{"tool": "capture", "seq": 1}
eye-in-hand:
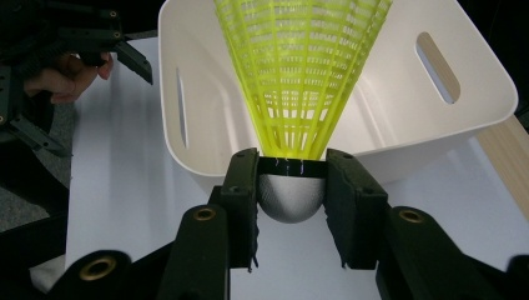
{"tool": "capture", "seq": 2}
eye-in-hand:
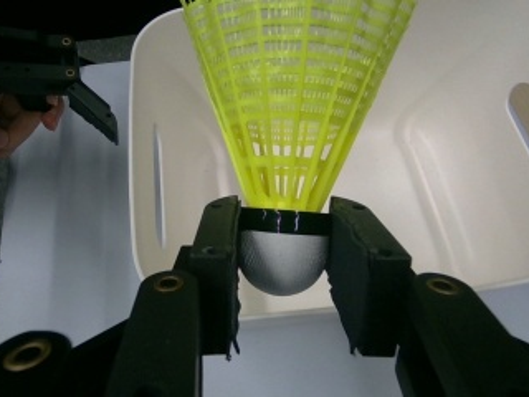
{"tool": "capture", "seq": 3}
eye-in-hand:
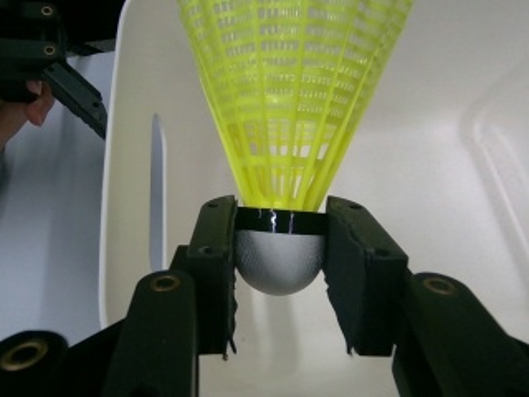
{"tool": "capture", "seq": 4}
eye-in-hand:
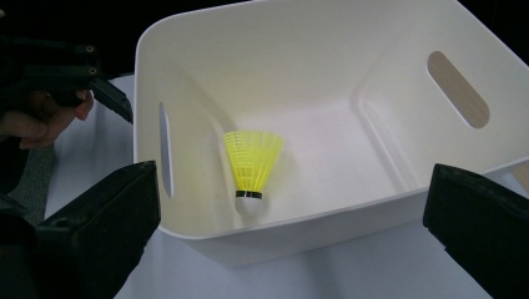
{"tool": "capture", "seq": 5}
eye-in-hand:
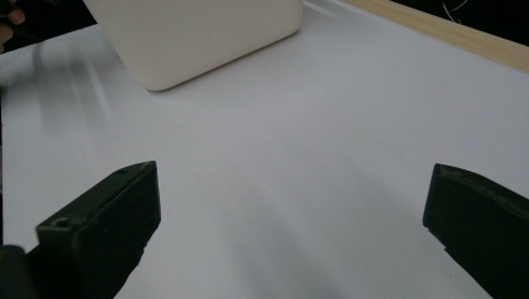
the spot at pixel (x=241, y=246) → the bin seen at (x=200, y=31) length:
9.1 in
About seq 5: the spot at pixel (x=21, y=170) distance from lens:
10.8 in
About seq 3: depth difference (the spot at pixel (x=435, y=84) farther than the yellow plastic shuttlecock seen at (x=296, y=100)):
6.6 in
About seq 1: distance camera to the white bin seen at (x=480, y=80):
8.8 in
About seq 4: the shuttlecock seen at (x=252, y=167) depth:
10.4 in
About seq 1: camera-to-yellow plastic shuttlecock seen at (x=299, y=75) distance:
3.4 in
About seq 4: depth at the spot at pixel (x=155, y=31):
8.2 in
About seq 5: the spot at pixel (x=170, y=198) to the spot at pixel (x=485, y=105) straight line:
12.2 in
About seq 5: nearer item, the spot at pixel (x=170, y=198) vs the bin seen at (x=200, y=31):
the spot at pixel (x=170, y=198)
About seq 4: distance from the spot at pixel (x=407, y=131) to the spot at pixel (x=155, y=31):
10.6 in
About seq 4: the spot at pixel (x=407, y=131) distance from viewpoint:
11.8 in
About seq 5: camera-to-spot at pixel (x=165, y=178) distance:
9.8 in
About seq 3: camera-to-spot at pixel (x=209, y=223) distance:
3.4 in
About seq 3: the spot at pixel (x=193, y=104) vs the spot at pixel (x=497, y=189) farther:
the spot at pixel (x=497, y=189)
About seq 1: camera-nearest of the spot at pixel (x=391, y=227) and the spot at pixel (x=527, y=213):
the spot at pixel (x=391, y=227)
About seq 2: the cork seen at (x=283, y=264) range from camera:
3.6 in
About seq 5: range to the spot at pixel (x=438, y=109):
10.4 in
